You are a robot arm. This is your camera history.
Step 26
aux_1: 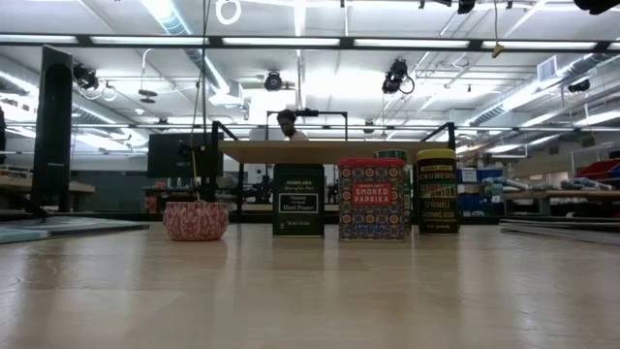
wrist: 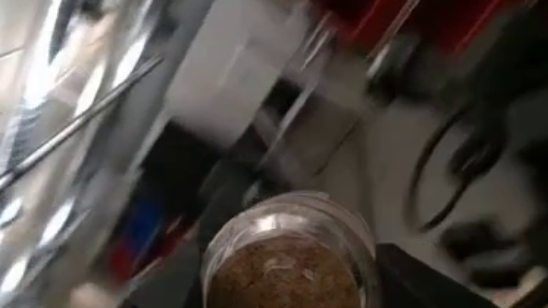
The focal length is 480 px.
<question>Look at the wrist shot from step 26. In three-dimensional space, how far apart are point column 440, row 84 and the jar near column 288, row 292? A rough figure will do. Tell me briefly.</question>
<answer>Around 0.4 metres, point to point.</answer>
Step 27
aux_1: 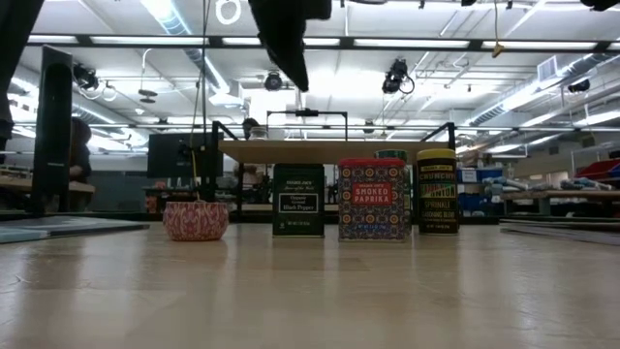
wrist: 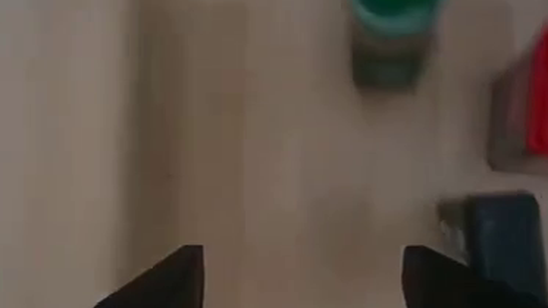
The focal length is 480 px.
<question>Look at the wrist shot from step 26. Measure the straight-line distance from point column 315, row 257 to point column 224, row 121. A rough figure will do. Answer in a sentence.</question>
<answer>It comes to 5.0 metres.</answer>
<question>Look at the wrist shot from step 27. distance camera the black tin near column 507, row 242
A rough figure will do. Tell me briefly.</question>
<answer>0.2 metres, roughly.</answer>
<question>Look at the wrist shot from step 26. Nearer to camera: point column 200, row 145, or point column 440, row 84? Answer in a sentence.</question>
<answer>Point column 440, row 84 sits closer.</answer>
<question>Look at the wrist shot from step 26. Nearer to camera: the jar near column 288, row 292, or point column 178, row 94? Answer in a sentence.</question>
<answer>It looks like the jar near column 288, row 292 is nearer.</answer>
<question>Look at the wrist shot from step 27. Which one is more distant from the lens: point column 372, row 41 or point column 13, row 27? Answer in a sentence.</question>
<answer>The more distant is point column 13, row 27.</answer>
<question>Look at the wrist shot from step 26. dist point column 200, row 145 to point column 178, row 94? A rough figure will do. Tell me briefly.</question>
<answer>0.6 metres</answer>
